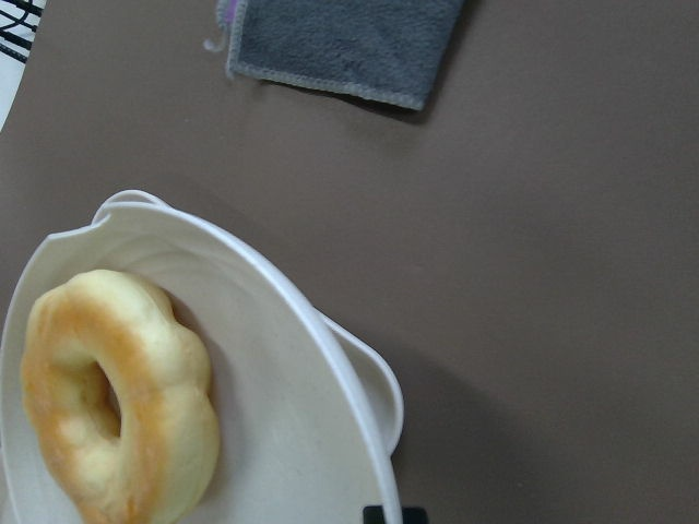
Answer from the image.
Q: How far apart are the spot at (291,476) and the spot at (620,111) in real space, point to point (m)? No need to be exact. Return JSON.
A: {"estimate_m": 0.20}
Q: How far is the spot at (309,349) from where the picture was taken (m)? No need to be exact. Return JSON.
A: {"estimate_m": 0.16}
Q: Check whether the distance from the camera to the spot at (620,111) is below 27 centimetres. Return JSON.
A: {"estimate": true}
